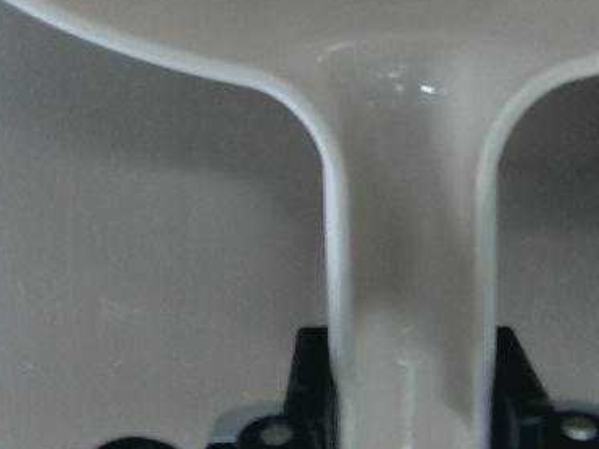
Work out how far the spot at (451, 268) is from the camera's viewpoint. ~14.7 centimeters
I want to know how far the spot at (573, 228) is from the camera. ~20.4 centimeters
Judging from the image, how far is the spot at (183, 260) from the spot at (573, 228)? ~11.0 centimeters
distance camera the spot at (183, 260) ~22.0 centimeters
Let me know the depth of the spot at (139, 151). ~20.7 centimeters
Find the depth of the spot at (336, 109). ~14.1 centimeters
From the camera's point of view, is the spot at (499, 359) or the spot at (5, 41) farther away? the spot at (5, 41)
